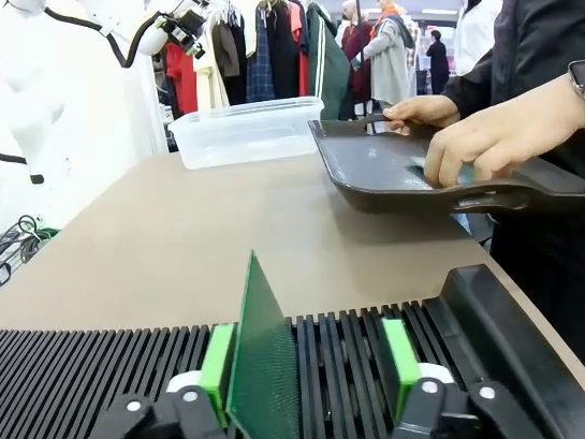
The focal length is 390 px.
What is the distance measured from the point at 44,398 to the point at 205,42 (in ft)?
6.265

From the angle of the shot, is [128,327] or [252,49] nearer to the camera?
[128,327]

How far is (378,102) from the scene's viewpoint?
3.206 meters

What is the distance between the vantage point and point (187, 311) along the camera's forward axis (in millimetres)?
316

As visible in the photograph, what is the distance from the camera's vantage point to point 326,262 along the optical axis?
371mm

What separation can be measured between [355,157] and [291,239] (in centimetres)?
15.9

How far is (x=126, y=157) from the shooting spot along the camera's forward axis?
1899 mm

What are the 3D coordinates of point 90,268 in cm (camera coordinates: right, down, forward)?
(-24.0, 5.7, 41.7)

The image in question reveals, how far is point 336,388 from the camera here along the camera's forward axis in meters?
0.206

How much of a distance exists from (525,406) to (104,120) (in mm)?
2070

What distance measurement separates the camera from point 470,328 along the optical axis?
22.1 cm

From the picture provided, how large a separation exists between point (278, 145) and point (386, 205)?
48.4 cm

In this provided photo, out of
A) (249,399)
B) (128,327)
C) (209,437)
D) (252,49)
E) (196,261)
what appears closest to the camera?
(209,437)

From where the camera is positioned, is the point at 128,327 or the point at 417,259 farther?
the point at 417,259

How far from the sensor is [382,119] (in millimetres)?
638

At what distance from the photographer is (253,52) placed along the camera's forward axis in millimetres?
1784

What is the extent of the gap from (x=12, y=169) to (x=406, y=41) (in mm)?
2914

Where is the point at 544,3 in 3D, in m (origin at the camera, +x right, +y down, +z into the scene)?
(0.287, -0.252, 0.328)

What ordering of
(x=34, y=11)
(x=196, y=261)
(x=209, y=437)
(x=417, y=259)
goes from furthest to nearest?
(x=34, y=11)
(x=196, y=261)
(x=417, y=259)
(x=209, y=437)

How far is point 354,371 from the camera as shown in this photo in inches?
8.64

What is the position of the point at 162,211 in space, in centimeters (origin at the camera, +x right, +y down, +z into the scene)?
(-20.0, -1.2, 57.6)

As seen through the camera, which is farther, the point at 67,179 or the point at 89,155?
the point at 89,155

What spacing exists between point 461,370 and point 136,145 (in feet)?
6.636
